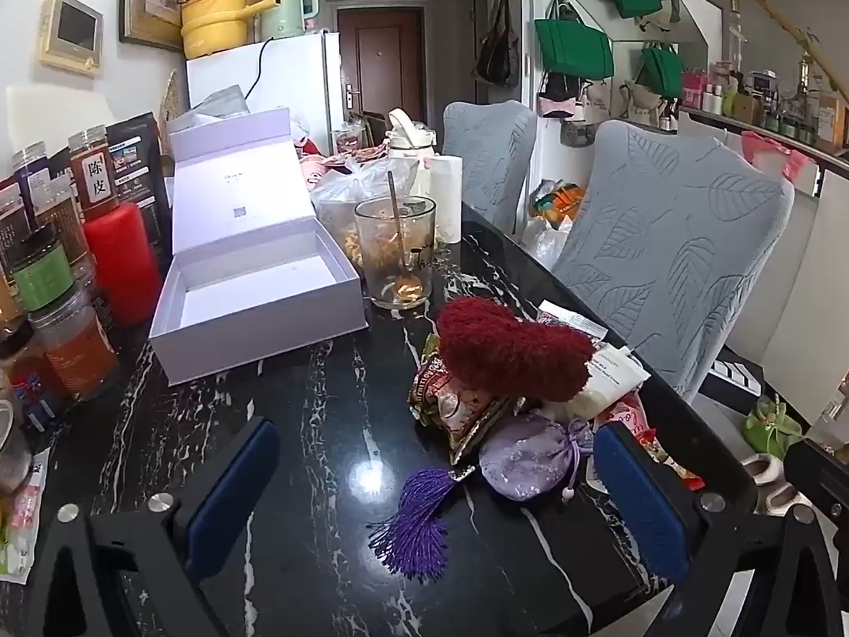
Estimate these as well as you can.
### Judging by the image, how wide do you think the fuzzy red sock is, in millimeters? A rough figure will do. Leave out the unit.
48

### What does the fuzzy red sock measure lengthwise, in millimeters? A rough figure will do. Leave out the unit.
101

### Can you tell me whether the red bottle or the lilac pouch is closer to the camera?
lilac pouch

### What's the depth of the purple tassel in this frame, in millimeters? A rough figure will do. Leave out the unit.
196

